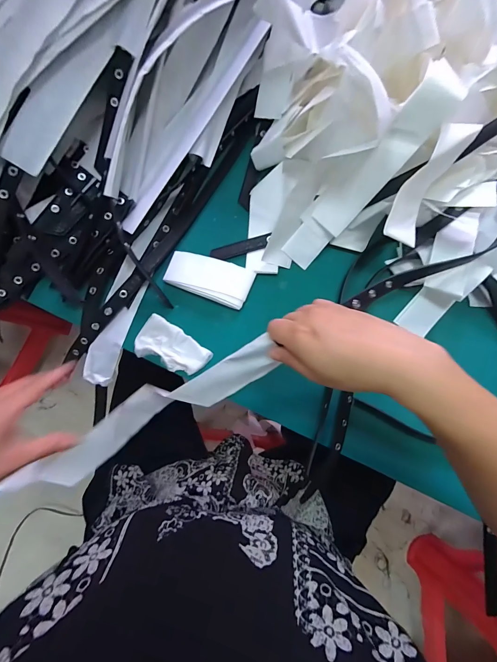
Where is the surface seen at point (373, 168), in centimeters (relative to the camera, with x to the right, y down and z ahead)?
(15.8, -20.5, 38.6)

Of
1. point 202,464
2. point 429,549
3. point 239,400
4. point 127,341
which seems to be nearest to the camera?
point 239,400

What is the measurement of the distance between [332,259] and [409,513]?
1.06 m

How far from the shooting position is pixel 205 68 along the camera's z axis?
45.2 centimetres

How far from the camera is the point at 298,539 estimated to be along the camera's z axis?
0.802ft

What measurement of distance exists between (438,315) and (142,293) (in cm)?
41.2

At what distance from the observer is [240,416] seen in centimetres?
110.8

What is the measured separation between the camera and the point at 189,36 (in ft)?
1.43

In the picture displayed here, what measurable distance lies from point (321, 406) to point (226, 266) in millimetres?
231

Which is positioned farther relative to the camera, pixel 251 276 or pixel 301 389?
pixel 251 276

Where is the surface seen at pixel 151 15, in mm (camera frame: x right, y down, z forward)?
(-120, -391, 373)

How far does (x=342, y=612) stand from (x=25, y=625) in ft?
0.61

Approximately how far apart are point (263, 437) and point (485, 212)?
90.4cm

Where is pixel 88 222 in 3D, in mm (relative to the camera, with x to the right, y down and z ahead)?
(-225, -153, 426)

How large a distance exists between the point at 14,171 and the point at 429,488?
60.7cm

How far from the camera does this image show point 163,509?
0.26m

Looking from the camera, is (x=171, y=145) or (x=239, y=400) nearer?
(x=239, y=400)

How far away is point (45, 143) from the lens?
1.197 feet

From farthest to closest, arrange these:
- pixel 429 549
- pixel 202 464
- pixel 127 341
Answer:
1. pixel 429 549
2. pixel 202 464
3. pixel 127 341

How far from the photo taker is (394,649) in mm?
194

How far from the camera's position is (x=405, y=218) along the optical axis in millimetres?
373

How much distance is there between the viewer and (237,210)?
45.9cm

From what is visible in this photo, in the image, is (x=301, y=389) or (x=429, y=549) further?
(x=429, y=549)
